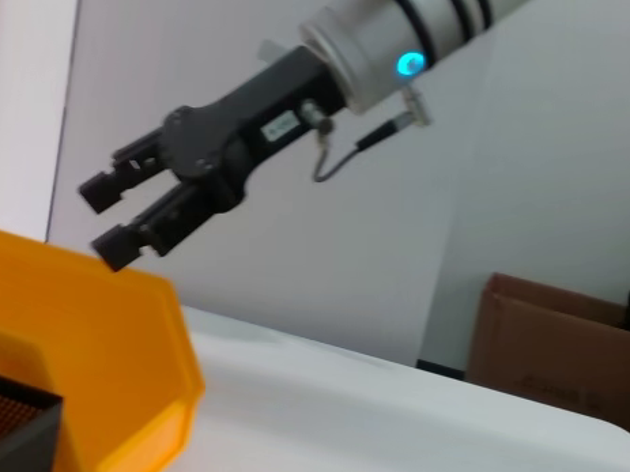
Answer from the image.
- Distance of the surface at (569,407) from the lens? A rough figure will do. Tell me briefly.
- The surface at (569,407) is at a depth of 92 inches.
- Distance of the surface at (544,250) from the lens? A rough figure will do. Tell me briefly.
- The surface at (544,250) is at a depth of 99 inches.
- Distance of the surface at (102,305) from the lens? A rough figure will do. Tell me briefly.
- The surface at (102,305) is at a depth of 19 inches.
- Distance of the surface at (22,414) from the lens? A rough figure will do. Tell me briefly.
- The surface at (22,414) is at a depth of 14 inches.
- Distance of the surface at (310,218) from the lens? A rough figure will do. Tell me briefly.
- The surface at (310,218) is at a depth of 32 inches.
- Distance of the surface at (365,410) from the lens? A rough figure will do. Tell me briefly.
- The surface at (365,410) is at a depth of 26 inches.
